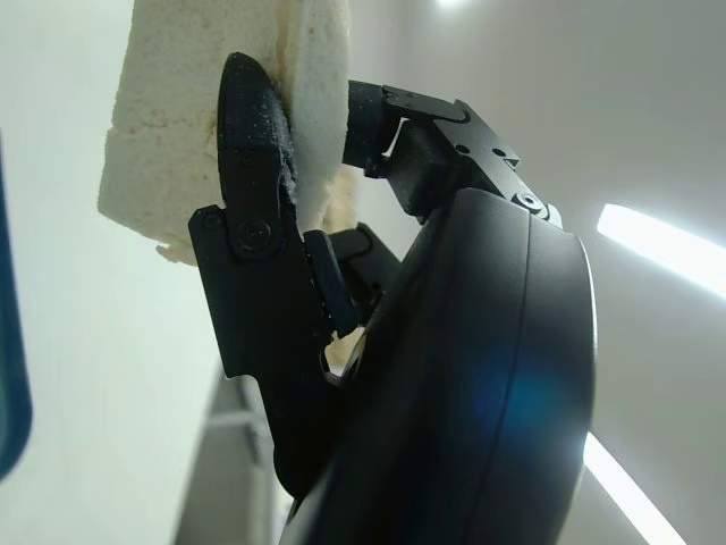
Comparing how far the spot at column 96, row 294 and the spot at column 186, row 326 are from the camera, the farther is the spot at column 186, row 326.
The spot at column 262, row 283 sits 0.074 meters from the camera.
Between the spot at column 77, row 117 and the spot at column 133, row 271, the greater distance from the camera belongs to the spot at column 133, row 271.
